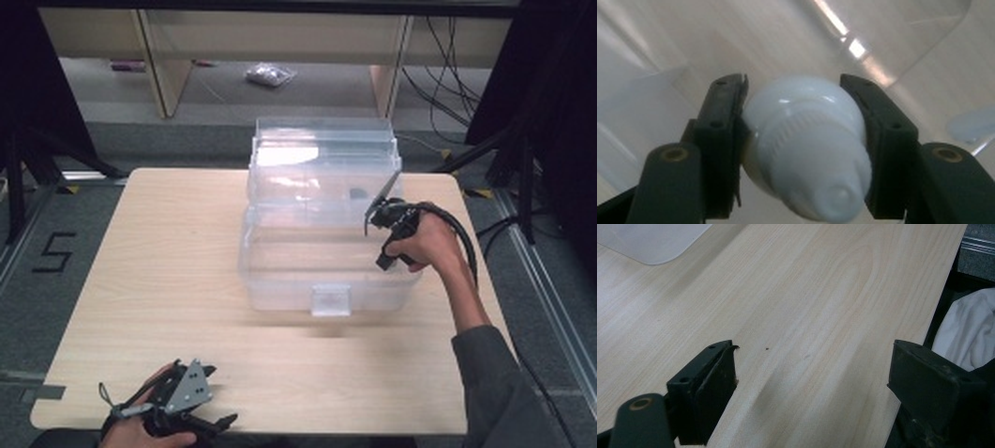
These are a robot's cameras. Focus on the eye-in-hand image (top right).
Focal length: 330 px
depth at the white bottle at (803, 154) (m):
0.069
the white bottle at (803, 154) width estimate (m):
0.030
